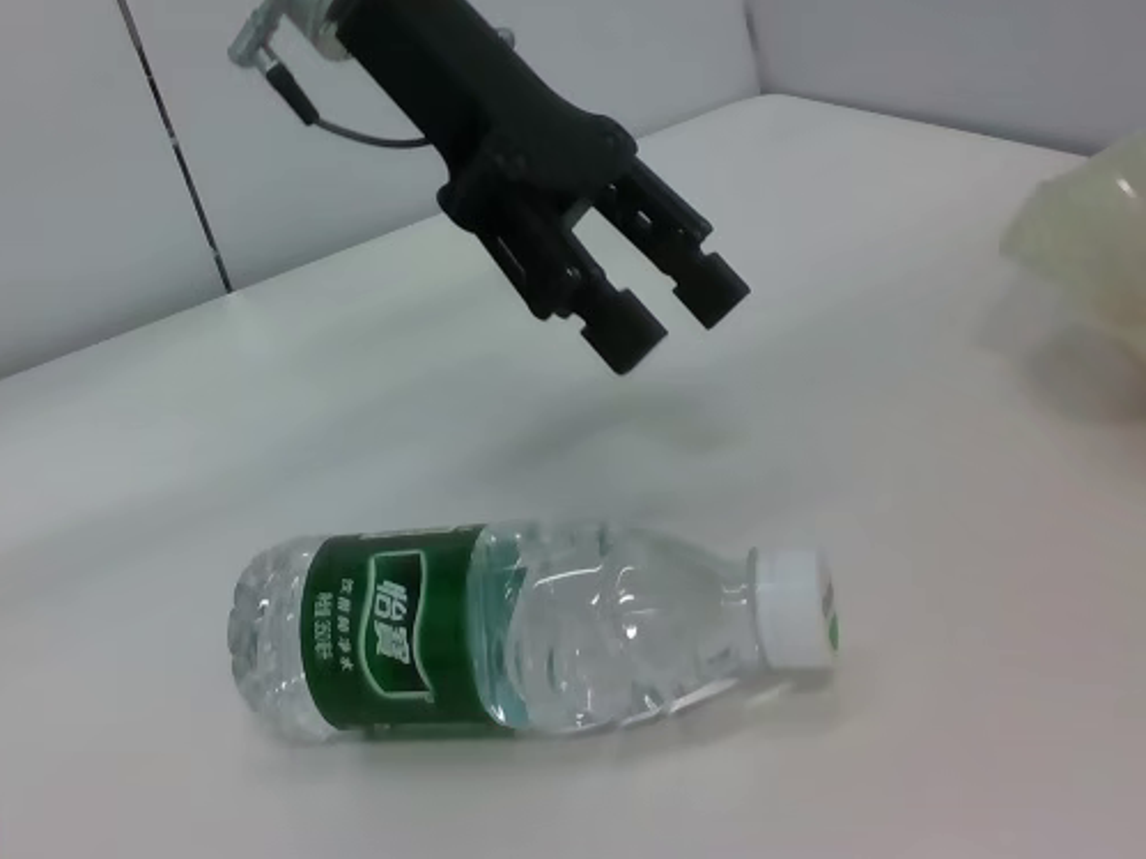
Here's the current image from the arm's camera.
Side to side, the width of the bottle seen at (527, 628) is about 5.9 cm.
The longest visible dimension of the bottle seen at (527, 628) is 18.1 cm.
